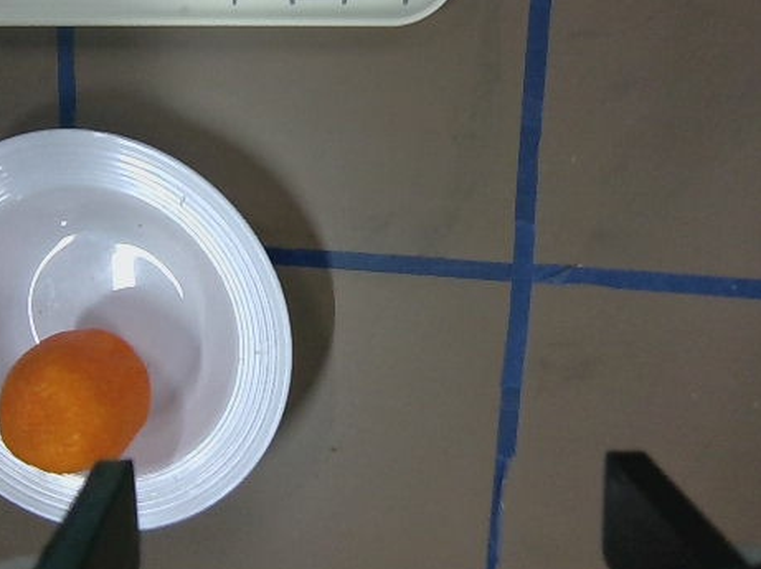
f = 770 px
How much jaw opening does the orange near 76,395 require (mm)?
73 mm
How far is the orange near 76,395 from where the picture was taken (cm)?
36.2 cm
